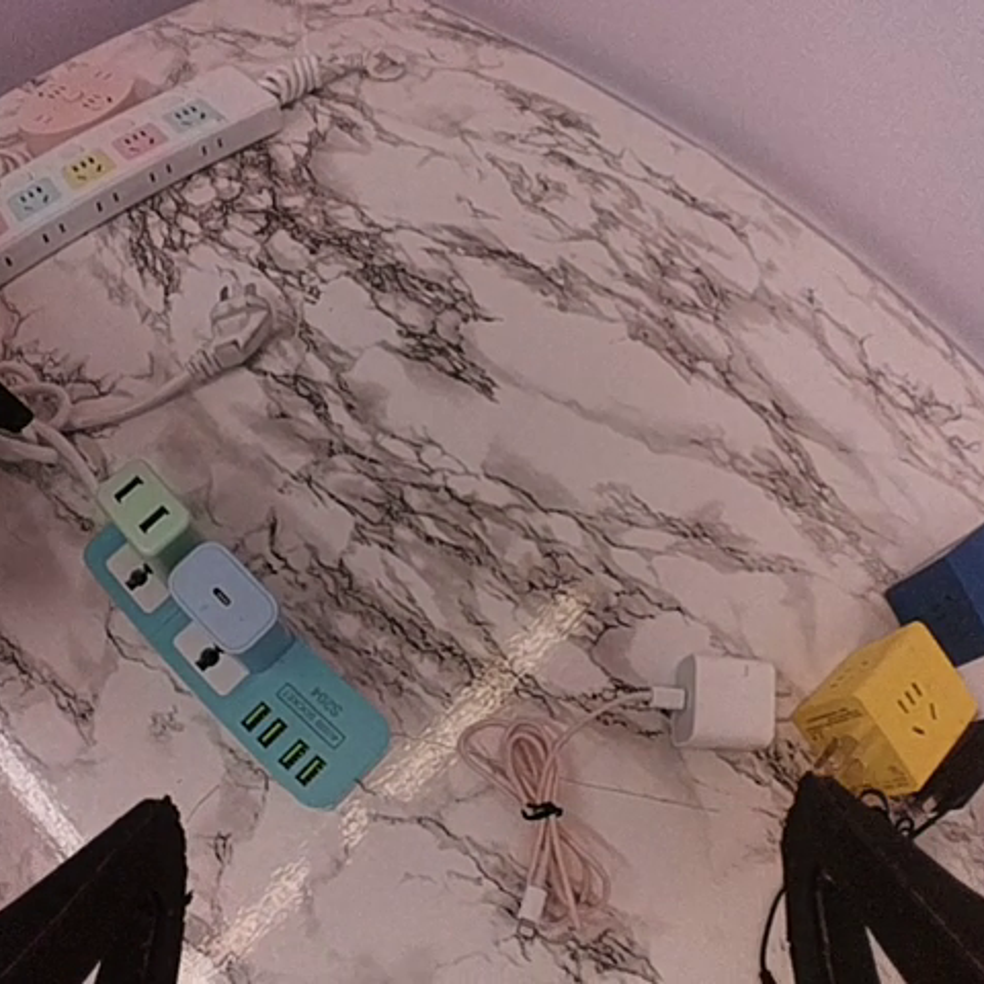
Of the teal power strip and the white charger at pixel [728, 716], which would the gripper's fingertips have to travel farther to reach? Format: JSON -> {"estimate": "white charger"}
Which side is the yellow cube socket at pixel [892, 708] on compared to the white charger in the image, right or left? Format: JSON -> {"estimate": "right"}
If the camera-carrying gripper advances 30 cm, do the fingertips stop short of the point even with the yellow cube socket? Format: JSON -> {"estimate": false}
